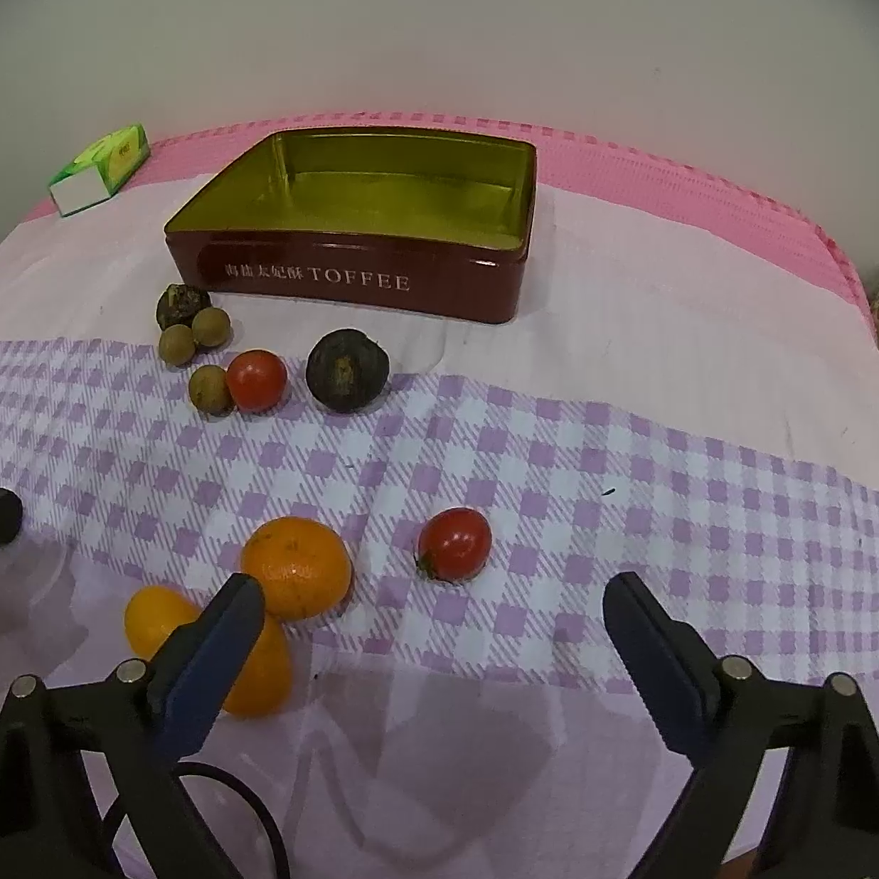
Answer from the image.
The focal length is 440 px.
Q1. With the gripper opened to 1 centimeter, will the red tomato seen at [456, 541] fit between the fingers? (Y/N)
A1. N

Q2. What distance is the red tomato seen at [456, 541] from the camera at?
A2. 15.6 centimeters

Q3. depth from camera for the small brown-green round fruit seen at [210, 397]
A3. 18.8 centimeters

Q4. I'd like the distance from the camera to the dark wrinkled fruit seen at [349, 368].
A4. 18.8 centimeters

